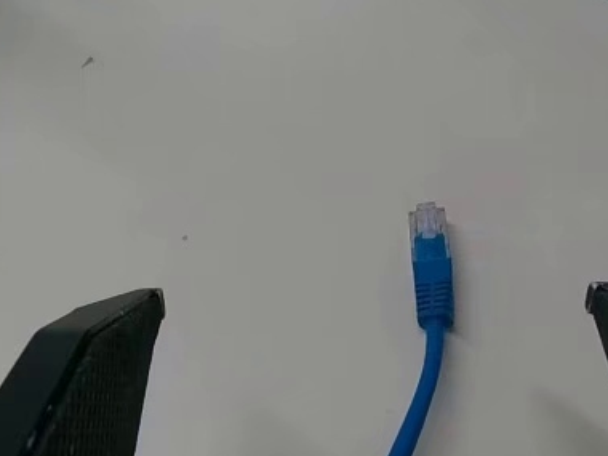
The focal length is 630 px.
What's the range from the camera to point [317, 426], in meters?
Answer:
approximately 0.155 m
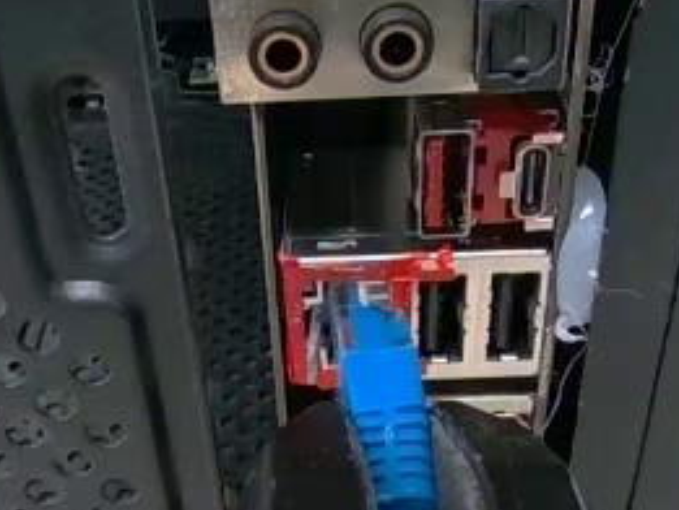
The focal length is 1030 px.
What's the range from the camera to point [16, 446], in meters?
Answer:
approximately 0.133 m
